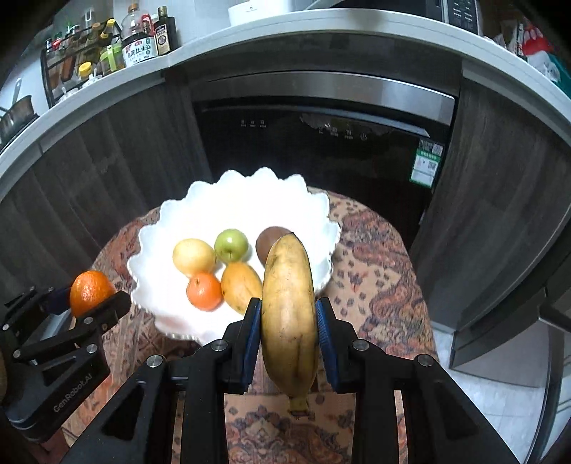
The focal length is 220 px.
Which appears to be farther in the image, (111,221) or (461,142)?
(111,221)

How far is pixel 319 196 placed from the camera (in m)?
0.30

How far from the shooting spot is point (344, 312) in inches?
9.95

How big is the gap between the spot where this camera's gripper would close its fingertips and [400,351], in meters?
0.17

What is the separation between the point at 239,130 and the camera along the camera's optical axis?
0.47 metres

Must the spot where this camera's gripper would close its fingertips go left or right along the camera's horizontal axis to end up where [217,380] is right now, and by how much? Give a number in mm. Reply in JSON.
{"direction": "left", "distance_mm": 24}

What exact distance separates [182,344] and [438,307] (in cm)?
67.6

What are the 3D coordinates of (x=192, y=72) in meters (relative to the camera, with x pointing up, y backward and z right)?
(0.430, -0.382, -0.240)

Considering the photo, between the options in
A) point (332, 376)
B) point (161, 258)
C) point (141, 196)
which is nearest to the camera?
point (332, 376)

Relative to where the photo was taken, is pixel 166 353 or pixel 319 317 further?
pixel 166 353

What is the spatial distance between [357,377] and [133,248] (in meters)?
0.44

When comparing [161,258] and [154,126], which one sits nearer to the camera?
[161,258]

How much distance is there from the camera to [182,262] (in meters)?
0.26

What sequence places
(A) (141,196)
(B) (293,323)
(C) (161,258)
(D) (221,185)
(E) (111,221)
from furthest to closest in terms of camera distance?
(A) (141,196) → (E) (111,221) → (D) (221,185) → (C) (161,258) → (B) (293,323)

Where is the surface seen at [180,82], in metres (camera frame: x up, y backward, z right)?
(0.437, -0.418, -0.291)

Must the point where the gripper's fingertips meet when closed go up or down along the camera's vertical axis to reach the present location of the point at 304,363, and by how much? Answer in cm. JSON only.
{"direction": "down", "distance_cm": 2.0}

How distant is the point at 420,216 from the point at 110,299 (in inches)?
19.31

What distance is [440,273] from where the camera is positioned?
1.492ft

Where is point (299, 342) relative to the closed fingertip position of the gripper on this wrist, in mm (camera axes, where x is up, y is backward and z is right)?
(-8, 34, 4)

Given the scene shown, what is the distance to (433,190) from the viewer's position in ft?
1.09

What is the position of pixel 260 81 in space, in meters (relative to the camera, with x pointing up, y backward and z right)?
(0.324, -0.345, -0.056)

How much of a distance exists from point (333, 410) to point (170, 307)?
0.23m

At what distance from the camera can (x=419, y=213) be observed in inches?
15.20

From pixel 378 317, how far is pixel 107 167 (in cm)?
61.6

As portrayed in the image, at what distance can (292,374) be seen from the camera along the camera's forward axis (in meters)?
0.09

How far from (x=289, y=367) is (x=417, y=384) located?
0.06 m

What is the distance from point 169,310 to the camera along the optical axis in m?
0.24
